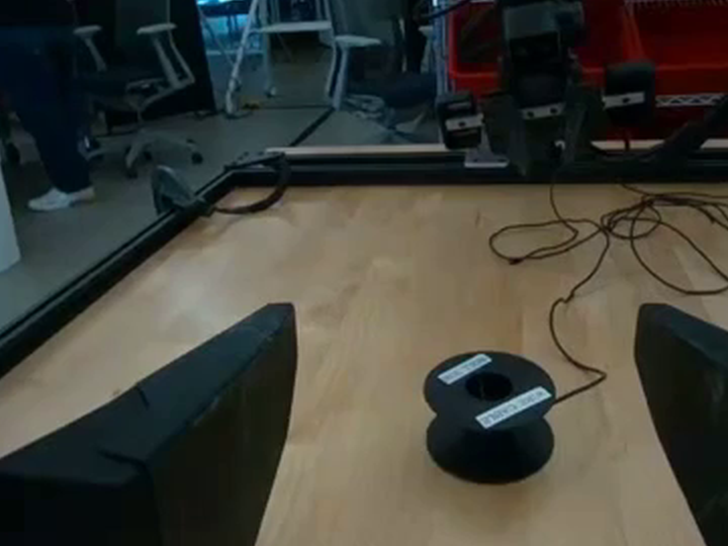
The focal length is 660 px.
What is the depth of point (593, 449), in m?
0.342
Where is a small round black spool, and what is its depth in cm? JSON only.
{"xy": [496, 456], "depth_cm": 33.2}
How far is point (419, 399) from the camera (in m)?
0.392
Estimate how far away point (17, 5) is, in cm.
289.7
